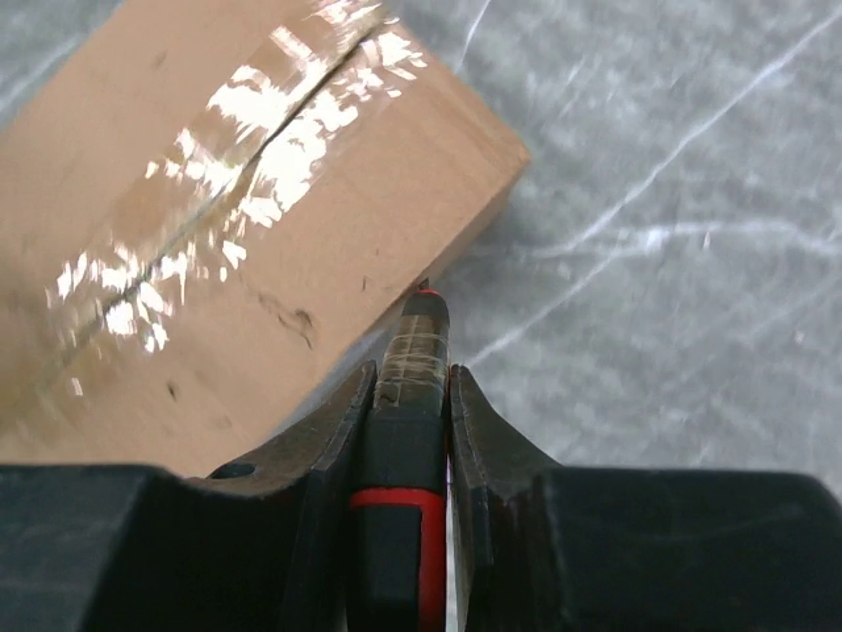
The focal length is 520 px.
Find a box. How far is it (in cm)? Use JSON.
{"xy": [234, 181], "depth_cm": 20.0}
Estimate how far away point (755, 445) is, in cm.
29.7
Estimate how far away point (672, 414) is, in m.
0.298
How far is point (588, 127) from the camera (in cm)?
30.0
